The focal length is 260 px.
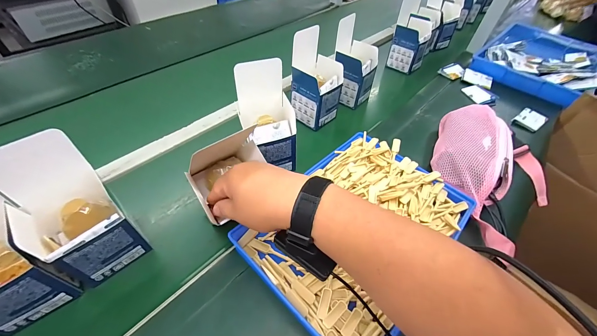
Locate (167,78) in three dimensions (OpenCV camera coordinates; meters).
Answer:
(-0.359, -0.245, 0.710)

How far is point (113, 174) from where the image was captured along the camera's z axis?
46.3 cm

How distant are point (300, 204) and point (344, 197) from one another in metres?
0.041

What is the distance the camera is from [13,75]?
0.722m

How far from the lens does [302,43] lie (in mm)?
509

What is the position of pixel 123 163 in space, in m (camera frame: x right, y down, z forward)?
(-0.327, -0.008, 0.484)

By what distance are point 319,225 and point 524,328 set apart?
0.525ft

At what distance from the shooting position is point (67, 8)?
157.7 cm

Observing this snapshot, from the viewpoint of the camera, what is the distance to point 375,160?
0.453 meters

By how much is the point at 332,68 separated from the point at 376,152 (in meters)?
0.209

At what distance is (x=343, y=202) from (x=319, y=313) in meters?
0.168

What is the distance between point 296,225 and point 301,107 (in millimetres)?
376

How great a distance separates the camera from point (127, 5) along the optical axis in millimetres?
1686

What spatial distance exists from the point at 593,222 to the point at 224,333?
0.900 meters

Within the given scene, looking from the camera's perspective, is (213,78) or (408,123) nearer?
(408,123)

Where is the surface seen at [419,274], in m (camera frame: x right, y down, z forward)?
(0.097, 0.085, 0.208)

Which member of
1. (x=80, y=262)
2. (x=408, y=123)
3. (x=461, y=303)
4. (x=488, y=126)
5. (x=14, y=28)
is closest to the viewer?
(x=461, y=303)

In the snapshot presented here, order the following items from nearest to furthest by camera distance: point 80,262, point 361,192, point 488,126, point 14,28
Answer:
point 80,262 → point 361,192 → point 488,126 → point 14,28

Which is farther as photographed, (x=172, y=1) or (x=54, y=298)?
(x=172, y=1)

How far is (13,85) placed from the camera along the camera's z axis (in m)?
0.710

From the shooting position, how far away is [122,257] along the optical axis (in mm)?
351

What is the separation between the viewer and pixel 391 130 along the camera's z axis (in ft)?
1.969

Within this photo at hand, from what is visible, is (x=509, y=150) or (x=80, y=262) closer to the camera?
(x=80, y=262)
